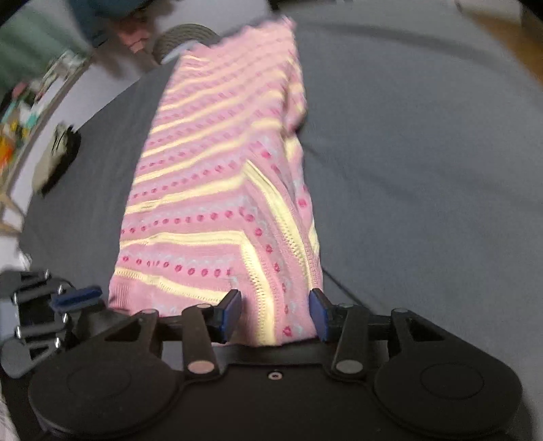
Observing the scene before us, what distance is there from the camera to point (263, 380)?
0.06 meters

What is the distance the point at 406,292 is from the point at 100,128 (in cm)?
70.9

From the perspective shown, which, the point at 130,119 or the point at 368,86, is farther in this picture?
the point at 130,119

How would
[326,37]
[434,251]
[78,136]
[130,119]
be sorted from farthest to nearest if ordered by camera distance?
[78,136] > [130,119] > [326,37] > [434,251]

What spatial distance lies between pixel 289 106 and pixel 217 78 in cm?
18.3

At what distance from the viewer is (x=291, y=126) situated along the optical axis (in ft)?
0.79

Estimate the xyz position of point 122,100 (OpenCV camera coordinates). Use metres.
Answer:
(-0.405, -0.355, 0.512)

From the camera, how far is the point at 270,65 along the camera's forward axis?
11.40 inches

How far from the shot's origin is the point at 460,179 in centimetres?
17.9

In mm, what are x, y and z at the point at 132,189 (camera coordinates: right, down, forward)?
(-188, -60, 294)

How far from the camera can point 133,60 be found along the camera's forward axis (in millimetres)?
1143

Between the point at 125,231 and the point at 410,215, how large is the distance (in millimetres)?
304

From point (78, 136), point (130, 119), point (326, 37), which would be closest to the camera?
point (326, 37)

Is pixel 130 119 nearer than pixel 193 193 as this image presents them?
No

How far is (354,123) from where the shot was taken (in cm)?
23.9

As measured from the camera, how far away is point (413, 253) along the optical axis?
17.1cm

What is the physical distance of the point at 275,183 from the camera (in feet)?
0.65

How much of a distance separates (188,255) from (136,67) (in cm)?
170.8

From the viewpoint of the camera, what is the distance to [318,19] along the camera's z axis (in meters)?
0.36

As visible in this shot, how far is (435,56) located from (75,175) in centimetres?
74.1

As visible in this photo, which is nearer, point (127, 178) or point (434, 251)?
point (434, 251)

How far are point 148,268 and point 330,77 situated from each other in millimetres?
313

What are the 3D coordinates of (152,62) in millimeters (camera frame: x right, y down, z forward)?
(-771, -1085, 1191)
